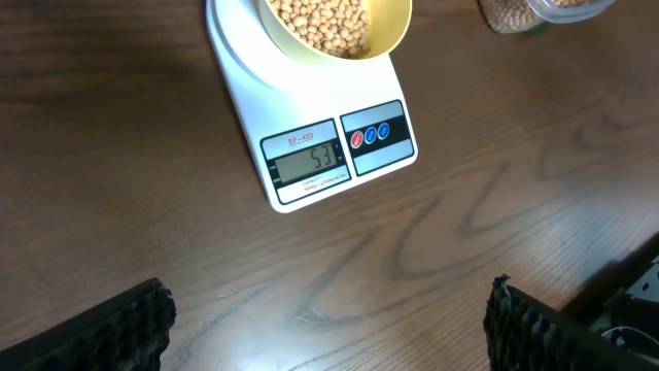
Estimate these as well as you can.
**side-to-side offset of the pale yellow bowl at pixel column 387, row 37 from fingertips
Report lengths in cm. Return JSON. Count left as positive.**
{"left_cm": -4.3}

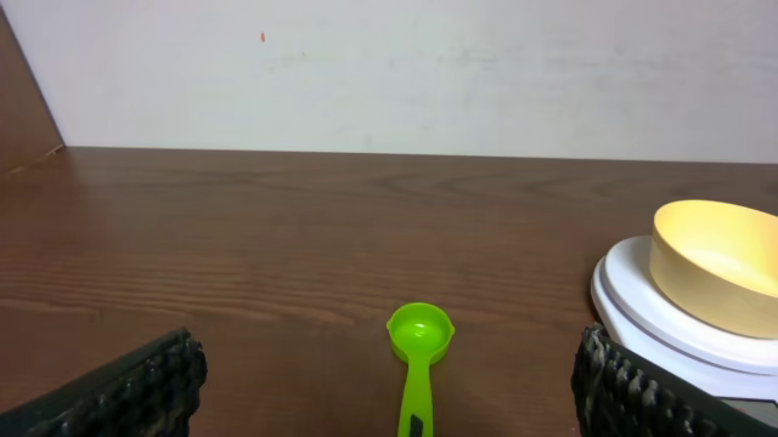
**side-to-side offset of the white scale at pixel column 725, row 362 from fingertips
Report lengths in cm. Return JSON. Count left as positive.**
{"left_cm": -22.2}

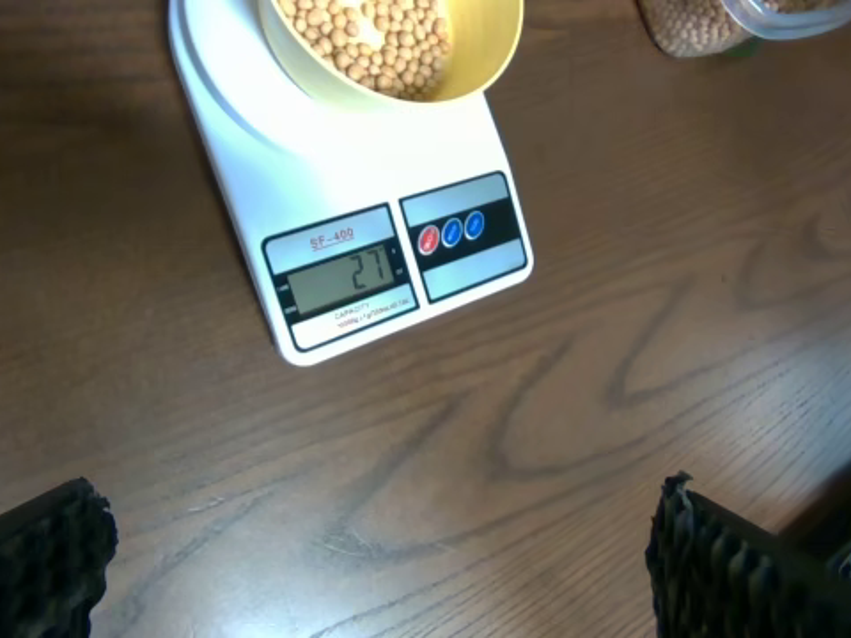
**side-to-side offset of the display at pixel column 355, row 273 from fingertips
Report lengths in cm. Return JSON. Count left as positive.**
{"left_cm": 1.5}

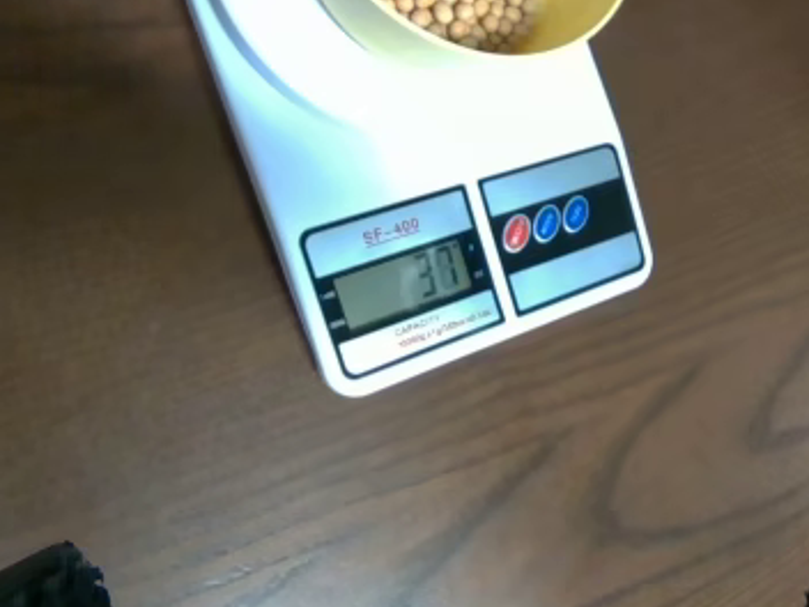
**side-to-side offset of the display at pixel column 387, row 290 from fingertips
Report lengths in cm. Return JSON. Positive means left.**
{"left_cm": 2.7}

